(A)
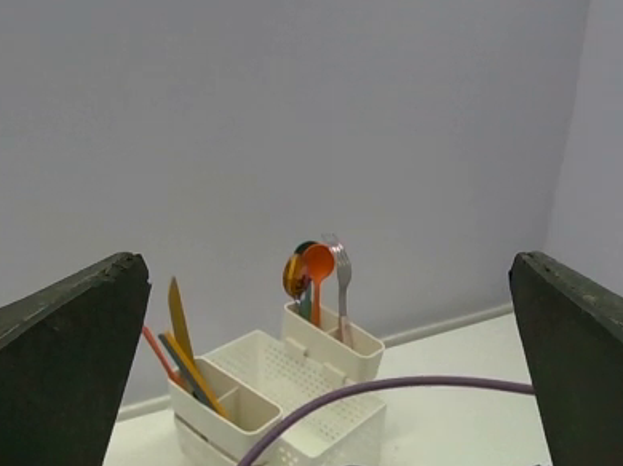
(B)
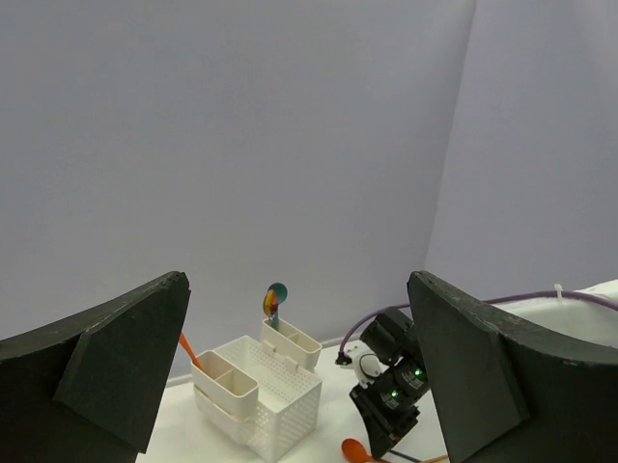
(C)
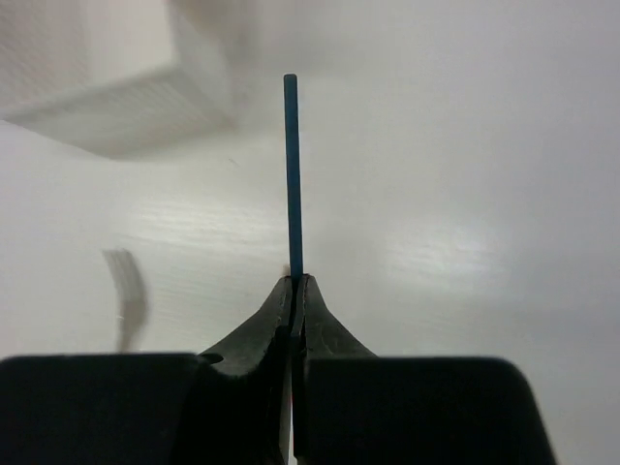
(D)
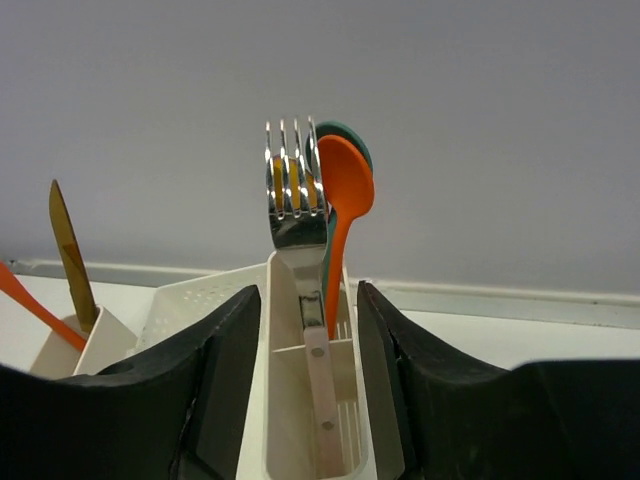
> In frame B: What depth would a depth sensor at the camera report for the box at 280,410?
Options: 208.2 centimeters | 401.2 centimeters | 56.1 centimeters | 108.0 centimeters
56.1 centimeters
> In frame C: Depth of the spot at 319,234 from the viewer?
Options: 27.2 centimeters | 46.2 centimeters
27.2 centimeters
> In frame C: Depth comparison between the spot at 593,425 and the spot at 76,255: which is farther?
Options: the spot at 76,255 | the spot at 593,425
the spot at 76,255
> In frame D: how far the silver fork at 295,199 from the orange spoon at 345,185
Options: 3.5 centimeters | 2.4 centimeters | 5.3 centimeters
5.3 centimeters
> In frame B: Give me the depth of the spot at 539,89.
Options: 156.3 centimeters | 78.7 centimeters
78.7 centimeters
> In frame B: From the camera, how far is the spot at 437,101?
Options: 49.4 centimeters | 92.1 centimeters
92.1 centimeters
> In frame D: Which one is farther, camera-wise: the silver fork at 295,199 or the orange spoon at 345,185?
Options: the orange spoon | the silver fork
the orange spoon
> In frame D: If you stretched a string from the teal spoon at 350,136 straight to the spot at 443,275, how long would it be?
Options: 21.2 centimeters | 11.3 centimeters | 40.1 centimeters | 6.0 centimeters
21.2 centimeters
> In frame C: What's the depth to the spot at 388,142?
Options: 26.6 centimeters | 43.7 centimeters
26.6 centimeters
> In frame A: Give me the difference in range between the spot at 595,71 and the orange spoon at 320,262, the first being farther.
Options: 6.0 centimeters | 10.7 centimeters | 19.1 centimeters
19.1 centimeters
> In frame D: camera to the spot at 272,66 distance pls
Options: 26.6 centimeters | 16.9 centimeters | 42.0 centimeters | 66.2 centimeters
26.6 centimeters
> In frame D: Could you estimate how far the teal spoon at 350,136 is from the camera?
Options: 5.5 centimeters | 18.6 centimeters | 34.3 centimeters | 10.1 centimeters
18.6 centimeters
